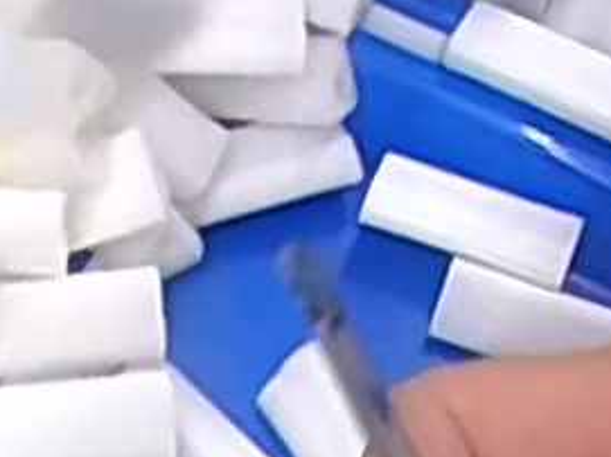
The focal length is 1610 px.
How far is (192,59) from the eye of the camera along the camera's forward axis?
34.3cm

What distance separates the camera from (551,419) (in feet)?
0.76

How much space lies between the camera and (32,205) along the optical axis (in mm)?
308

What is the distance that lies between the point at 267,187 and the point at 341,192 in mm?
17

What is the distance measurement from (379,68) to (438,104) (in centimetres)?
1.6

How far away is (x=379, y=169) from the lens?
1.192 ft

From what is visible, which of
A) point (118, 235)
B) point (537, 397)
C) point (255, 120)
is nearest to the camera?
point (537, 397)

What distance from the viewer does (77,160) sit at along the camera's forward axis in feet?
1.02

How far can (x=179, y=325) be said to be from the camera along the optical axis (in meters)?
0.34

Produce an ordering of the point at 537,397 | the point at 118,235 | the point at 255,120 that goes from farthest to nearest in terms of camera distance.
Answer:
the point at 255,120, the point at 118,235, the point at 537,397

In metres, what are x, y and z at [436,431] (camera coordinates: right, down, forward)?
(0.018, 0.028, 0.229)

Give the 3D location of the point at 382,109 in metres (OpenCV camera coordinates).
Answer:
(0.017, -0.027, 0.369)

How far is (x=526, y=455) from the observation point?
9.07 inches

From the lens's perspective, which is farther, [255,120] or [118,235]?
[255,120]

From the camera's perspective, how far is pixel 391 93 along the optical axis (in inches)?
14.51

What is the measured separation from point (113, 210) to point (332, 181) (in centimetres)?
6.4

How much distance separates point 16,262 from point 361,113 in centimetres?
9.4

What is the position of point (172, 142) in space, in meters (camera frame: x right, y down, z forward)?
(-0.028, -0.018, 0.341)

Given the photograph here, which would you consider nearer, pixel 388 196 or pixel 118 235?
pixel 118 235

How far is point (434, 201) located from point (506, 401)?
5.27 inches

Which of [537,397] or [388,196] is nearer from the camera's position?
[537,397]

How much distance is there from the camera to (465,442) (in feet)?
0.75

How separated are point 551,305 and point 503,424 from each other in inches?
4.90
